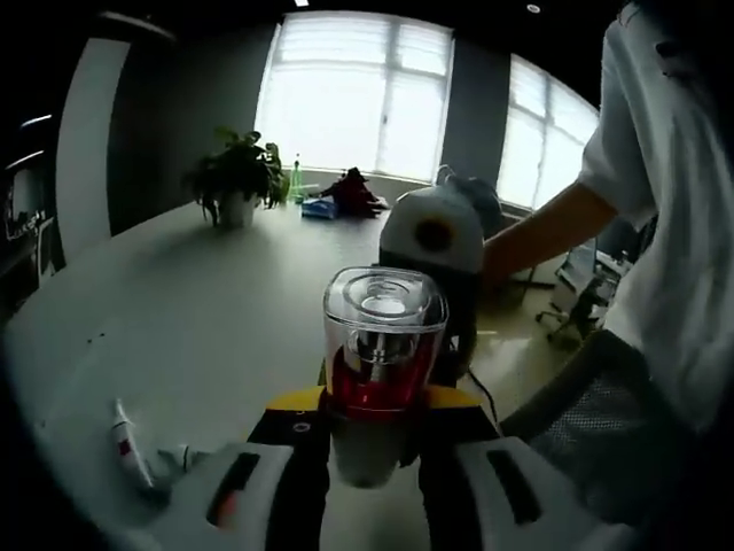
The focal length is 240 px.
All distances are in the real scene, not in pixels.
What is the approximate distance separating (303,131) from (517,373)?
266.2 cm

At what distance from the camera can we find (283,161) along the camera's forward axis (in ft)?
6.745

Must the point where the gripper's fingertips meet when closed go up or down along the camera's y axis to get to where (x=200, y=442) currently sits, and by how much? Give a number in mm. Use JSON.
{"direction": "down", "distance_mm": 115}

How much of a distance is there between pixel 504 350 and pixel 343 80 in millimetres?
2687

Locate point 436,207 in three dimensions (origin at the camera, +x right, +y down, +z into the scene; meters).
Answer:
(0.041, -0.044, 0.147)

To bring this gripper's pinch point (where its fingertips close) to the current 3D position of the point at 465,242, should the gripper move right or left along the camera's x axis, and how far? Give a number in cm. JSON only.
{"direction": "right", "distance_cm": 6.3}

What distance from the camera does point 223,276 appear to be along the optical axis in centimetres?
44.4

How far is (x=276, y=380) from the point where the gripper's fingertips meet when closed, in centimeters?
18.4

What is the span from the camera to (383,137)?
2022 millimetres

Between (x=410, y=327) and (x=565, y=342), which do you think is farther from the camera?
(x=565, y=342)

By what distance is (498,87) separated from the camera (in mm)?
1699

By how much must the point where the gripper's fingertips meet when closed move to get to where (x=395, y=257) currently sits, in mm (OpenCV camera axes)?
(19, -63, 49)

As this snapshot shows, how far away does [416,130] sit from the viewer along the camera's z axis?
78.54 inches

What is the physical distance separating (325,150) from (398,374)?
2.355 metres

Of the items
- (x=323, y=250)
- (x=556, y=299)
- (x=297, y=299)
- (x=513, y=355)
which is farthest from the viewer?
(x=556, y=299)

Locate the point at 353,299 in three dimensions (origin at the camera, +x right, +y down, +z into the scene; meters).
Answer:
(-0.006, 0.008, 0.086)

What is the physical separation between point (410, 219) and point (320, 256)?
471mm

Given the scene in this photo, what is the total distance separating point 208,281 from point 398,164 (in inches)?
83.62

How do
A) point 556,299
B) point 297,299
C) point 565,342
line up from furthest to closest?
point 556,299 → point 565,342 → point 297,299

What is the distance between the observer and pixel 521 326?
182.5 centimetres

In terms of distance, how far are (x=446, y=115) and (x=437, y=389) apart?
2.457 metres

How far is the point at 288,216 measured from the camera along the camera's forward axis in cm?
92.9

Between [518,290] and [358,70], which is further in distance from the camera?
[518,290]

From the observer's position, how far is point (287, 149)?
201.1 cm

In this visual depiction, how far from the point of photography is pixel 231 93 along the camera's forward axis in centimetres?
158.3

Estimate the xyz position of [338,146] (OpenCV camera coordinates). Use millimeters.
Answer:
(-309, -1210, 2042)

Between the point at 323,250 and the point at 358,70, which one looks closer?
the point at 323,250
